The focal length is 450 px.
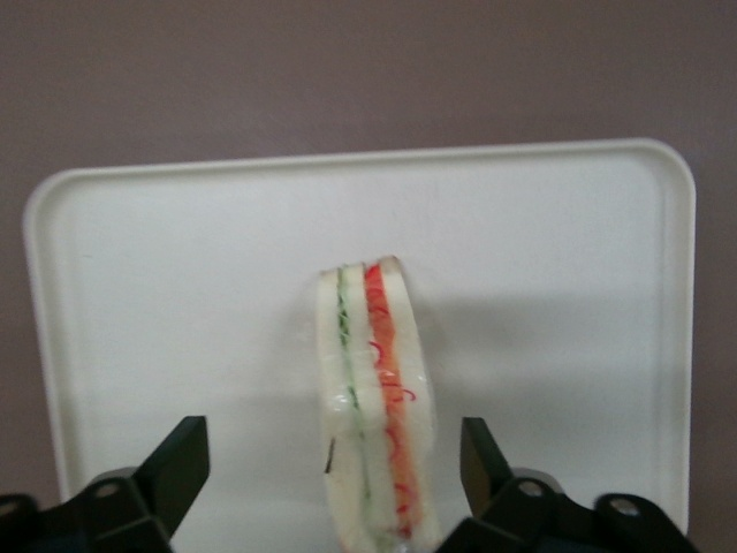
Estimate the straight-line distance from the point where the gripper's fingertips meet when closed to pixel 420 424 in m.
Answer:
0.05

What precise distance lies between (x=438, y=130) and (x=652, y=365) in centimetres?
19.4

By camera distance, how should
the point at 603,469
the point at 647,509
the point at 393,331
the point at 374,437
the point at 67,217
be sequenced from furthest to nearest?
the point at 603,469 → the point at 67,217 → the point at 393,331 → the point at 374,437 → the point at 647,509

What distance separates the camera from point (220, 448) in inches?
10.77

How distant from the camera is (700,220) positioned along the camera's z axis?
0.870ft

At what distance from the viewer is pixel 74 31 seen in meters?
0.25

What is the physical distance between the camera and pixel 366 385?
8.28 inches

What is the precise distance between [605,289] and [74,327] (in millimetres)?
318

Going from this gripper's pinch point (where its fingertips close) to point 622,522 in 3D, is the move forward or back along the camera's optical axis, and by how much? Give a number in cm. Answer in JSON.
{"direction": "back", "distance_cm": 7.1}

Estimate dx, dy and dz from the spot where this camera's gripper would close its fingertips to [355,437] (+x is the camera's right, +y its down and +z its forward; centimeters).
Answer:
(0.5, 1.6, 3.4)

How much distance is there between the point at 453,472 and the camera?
0.28 m

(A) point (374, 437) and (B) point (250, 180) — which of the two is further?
(B) point (250, 180)

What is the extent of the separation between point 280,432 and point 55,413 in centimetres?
13.6

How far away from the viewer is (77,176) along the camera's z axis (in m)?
0.26

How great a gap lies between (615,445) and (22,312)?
37.1 centimetres

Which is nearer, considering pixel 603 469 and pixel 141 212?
pixel 141 212

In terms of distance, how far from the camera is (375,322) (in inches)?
9.24

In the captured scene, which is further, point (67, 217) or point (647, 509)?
point (67, 217)

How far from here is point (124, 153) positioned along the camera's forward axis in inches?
10.08

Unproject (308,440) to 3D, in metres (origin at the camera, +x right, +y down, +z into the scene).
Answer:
(-0.039, 0.097, 0.274)

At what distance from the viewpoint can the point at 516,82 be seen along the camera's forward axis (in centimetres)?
25.5

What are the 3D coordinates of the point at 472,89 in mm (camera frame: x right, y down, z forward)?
(58, -111, 255)

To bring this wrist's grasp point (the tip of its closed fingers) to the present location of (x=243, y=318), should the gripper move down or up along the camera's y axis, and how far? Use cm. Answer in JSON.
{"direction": "up", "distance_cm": 3.1}

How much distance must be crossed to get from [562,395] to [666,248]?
10.8 centimetres

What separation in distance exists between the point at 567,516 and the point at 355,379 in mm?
125

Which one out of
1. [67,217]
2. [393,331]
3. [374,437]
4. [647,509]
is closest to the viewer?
[647,509]

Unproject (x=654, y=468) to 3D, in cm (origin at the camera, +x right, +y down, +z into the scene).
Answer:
(17.9, 11.7, 28.0)
